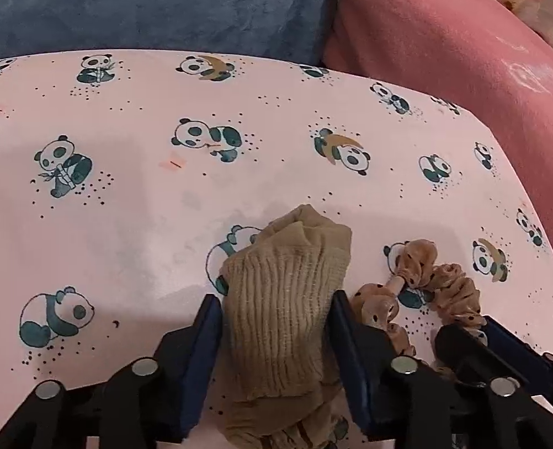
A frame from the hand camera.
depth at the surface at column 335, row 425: 11 centimetres
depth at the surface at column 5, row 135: 13 centimetres
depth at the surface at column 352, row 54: 47 centimetres
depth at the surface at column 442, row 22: 32 centimetres
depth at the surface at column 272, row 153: 17 centimetres
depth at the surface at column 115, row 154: 15 centimetres
